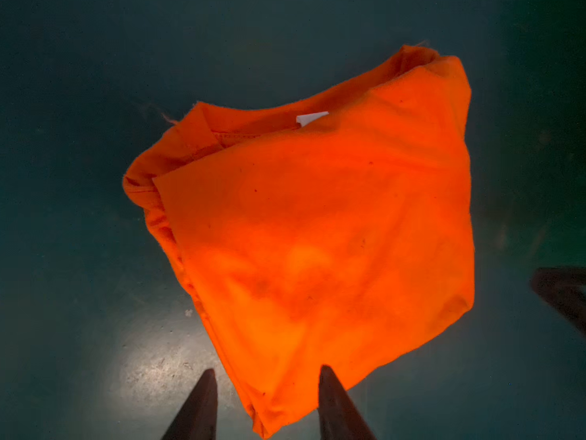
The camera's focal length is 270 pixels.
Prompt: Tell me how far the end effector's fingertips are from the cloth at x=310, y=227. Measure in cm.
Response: 10 cm.

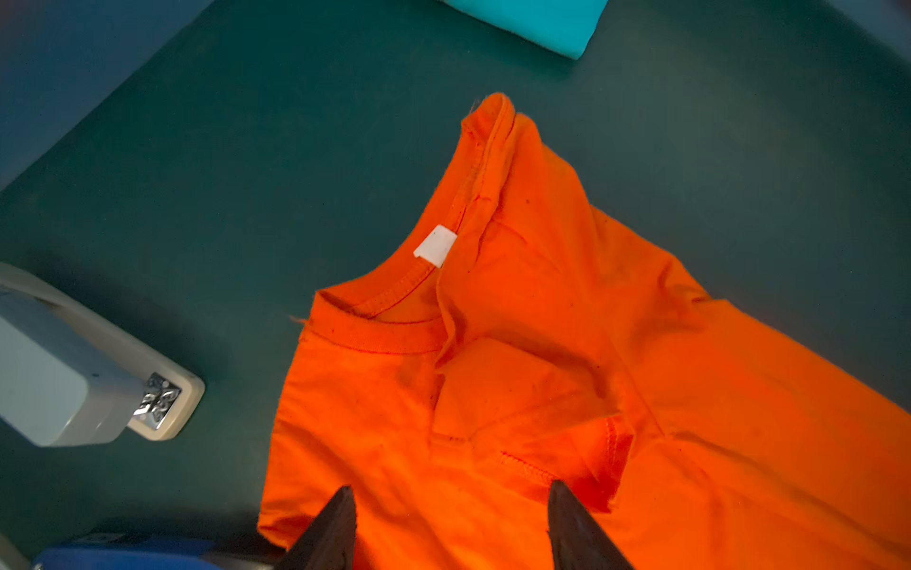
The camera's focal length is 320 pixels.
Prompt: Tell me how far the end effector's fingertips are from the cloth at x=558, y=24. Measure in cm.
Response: 31 cm.

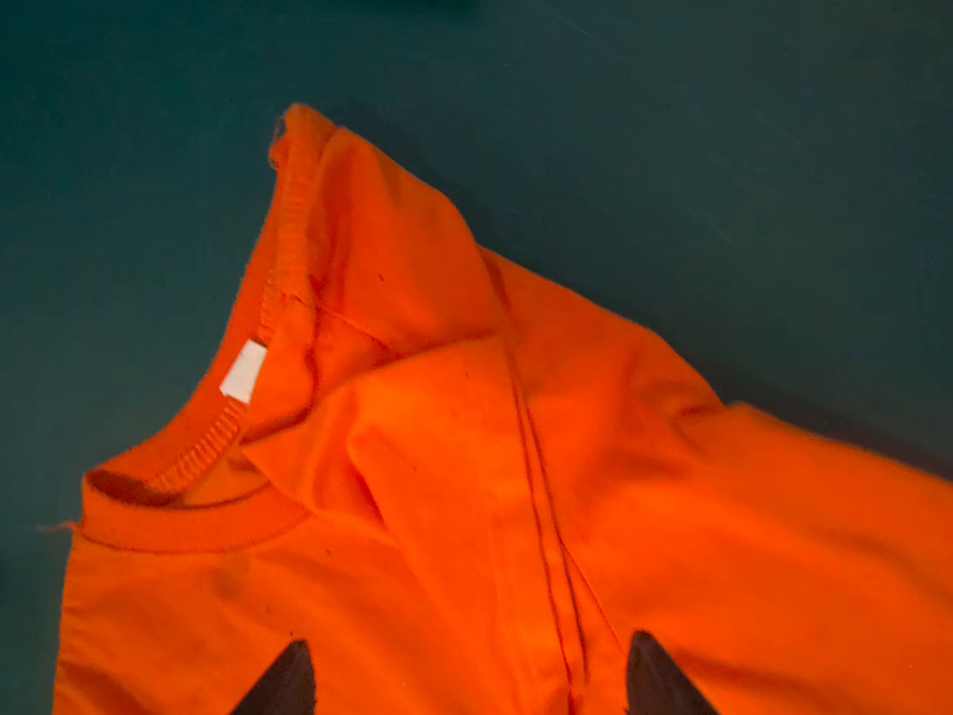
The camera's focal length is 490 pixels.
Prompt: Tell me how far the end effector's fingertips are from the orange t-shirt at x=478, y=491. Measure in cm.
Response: 12 cm.

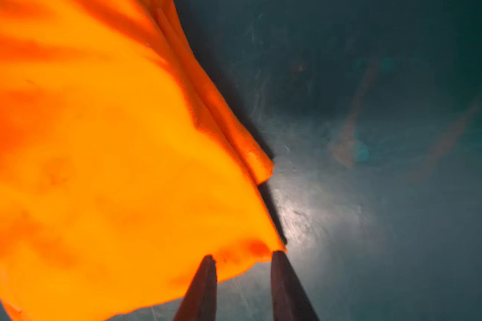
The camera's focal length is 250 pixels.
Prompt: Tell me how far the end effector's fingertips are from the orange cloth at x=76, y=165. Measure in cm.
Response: 11 cm.

